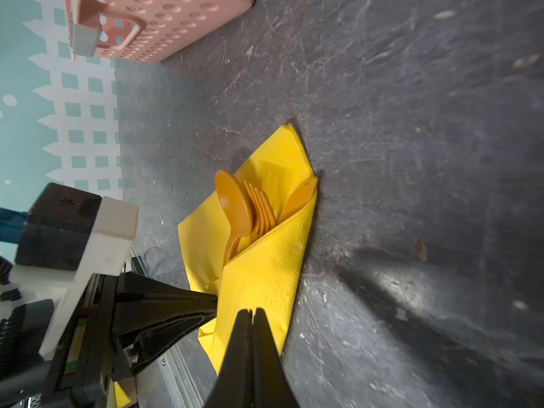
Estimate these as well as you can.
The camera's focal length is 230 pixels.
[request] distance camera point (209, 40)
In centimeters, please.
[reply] 16.6 cm
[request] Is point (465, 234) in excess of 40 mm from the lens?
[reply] Yep
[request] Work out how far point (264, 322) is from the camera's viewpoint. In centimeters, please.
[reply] 8.4 cm
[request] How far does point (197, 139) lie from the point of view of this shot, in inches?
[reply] 7.9 in
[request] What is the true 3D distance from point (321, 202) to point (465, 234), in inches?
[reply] 2.0 in
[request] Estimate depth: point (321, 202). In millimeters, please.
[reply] 110 mm
